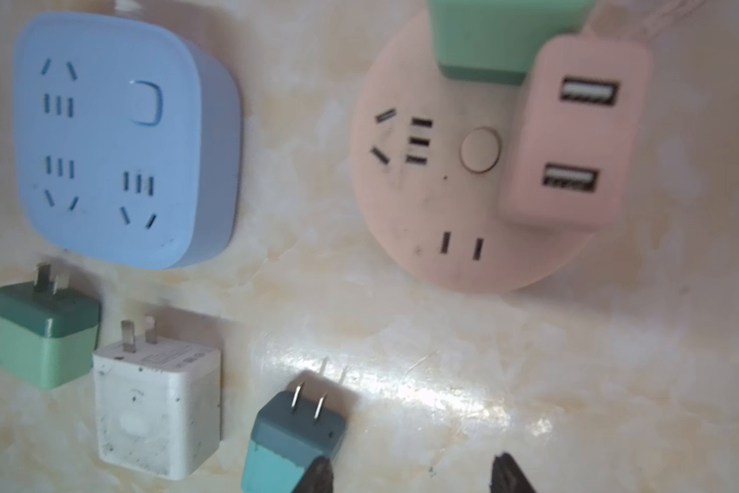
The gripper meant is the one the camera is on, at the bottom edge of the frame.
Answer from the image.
Would a 0.05m advance of the TCP along its approach vector fall short of the pink round socket?
1) Yes
2) No
1) Yes
What 3D move, in the hand's own frame, puts the fingertips on the green adapter located at column 498, row 18?
1) 0.023m left, then 0.102m down, then 0.039m forward
2) 0.023m left, then 0.102m up, then 0.039m forward
3) 0.023m right, then 0.102m up, then 0.039m forward
4) 0.023m right, then 0.102m down, then 0.039m forward
3) 0.023m right, then 0.102m up, then 0.039m forward
What's the depth to the pink USB adapter located at column 573, row 133?
1) 0.122m
2) 0.080m
2) 0.080m
is the pink USB adapter located at column 573, row 133 left of the jaws
1) Yes
2) No
2) No
With respect to the gripper, is the pink round socket located on the left or on the right?
1) left
2) right
2) right
